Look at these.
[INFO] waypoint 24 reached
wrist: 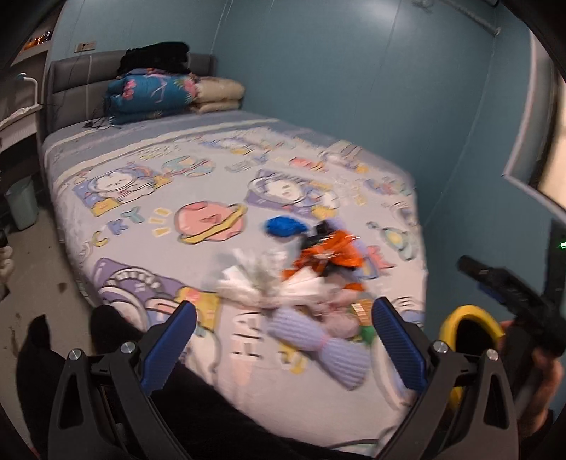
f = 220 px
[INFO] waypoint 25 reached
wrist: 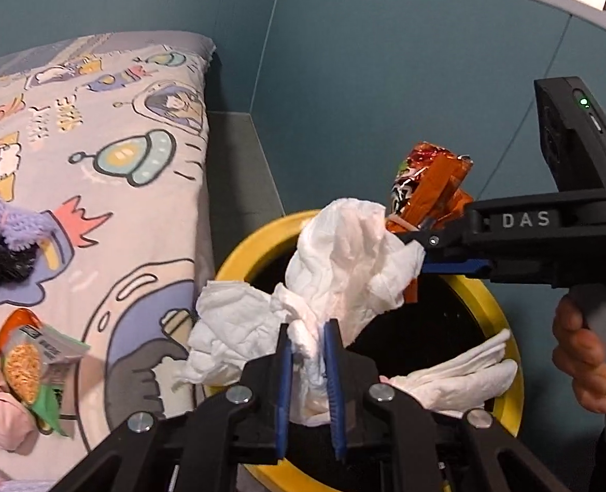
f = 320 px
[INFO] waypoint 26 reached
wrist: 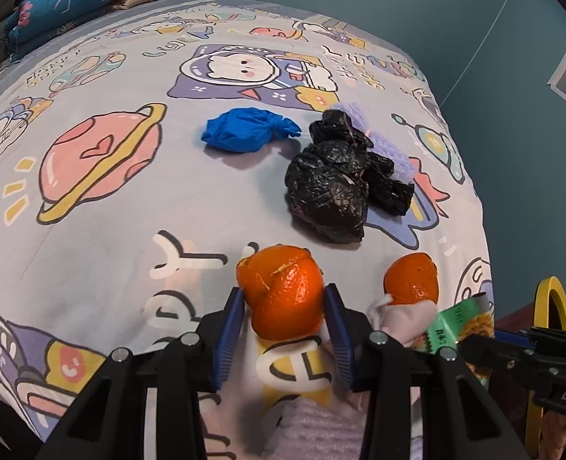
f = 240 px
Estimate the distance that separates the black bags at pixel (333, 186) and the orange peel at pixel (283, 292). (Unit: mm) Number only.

91

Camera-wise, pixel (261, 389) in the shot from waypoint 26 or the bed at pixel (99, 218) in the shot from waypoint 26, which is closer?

pixel (261, 389) in the shot from waypoint 26

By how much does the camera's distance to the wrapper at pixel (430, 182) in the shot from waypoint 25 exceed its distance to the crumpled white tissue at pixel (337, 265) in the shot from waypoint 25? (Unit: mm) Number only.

64

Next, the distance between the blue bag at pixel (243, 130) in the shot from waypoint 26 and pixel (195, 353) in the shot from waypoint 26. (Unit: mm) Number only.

172

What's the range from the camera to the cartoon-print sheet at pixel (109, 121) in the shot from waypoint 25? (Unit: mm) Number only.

467

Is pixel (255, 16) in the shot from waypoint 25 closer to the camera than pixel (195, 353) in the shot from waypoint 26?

no

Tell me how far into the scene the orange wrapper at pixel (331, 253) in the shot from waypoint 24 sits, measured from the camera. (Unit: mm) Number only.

354

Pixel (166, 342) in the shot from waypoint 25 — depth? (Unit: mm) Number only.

242

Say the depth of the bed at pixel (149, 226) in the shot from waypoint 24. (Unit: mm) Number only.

376

